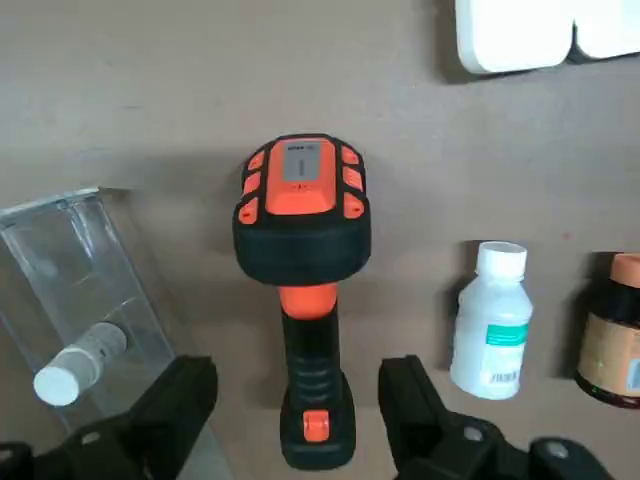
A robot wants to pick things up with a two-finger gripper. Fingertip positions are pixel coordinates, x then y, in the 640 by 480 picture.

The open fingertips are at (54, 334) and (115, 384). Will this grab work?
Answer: Yes

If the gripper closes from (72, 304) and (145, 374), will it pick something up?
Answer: No

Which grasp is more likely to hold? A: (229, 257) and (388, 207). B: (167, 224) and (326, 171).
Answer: A

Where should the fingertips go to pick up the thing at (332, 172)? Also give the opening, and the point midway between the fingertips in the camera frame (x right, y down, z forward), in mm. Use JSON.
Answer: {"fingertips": [[214, 223], [391, 223]], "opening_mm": 88, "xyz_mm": [-10, -10, 193]}

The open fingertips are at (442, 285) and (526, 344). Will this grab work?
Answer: Yes

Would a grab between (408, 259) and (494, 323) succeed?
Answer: No

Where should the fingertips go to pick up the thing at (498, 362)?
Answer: [[427, 316], [534, 322]]

